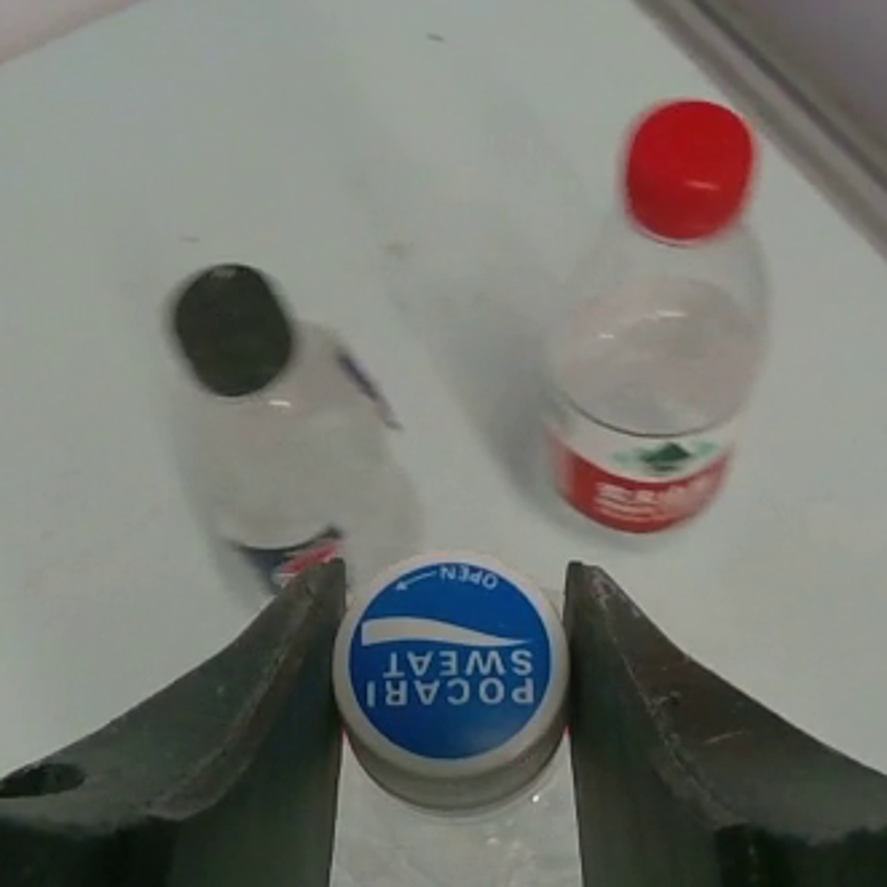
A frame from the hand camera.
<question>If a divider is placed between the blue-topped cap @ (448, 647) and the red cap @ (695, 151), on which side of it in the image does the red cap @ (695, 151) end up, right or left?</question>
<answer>right</answer>
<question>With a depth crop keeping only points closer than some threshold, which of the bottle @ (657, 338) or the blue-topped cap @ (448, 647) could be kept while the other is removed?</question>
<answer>the blue-topped cap</answer>
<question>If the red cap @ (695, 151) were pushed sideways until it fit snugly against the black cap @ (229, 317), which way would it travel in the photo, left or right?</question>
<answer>left</answer>
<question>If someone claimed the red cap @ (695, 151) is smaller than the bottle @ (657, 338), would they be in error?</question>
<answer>no</answer>
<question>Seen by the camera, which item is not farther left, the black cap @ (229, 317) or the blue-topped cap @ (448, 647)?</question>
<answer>the blue-topped cap</answer>
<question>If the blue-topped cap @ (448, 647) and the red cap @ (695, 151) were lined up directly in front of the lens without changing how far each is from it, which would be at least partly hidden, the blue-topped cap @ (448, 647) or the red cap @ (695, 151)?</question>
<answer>the red cap</answer>
